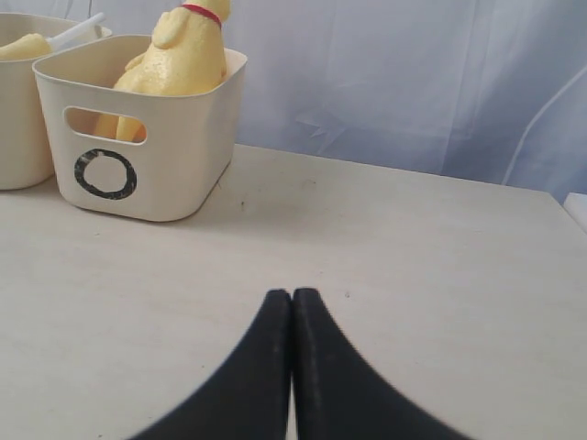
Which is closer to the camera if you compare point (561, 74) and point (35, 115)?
point (35, 115)

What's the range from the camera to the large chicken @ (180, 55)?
~17.6in

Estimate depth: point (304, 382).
~3.1in

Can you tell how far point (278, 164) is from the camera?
~25.9in

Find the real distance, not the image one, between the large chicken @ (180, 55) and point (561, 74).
~22.6in

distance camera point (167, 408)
~11.9in

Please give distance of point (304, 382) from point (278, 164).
~23.0in

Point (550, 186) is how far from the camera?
~30.7in

